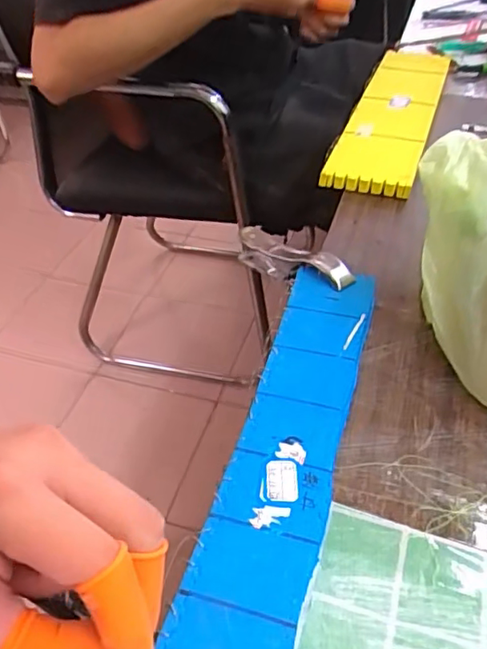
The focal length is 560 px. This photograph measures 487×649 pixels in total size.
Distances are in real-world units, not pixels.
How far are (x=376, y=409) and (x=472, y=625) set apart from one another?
0.423 ft

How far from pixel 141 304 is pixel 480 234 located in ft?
4.164

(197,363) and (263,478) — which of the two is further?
(197,363)

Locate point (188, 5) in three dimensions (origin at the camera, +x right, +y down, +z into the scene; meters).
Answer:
(-0.068, -0.386, 0.720)

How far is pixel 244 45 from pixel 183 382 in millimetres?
673

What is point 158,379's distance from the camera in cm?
126.3

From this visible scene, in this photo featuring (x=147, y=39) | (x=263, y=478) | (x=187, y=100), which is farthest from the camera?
(x=187, y=100)

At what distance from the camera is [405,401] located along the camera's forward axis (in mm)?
344

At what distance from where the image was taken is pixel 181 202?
3.249 ft

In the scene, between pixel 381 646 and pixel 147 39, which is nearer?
pixel 381 646

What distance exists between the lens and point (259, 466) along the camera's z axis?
28.9 cm

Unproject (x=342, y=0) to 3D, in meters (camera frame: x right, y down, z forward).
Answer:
(0.133, -0.438, 0.818)

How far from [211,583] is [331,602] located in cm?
5.6

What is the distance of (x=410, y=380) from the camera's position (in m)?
0.358

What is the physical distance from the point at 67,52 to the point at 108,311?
88.8 cm

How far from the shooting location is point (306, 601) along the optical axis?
248 millimetres

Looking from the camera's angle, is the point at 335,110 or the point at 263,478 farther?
the point at 335,110

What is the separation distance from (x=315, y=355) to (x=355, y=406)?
40 millimetres

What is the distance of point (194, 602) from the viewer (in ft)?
0.769

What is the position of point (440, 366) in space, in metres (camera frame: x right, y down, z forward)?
(0.127, 0.028, 0.366)

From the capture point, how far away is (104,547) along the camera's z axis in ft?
0.609

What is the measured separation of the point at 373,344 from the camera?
0.380m

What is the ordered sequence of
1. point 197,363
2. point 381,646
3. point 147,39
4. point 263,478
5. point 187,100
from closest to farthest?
point 381,646
point 263,478
point 147,39
point 187,100
point 197,363
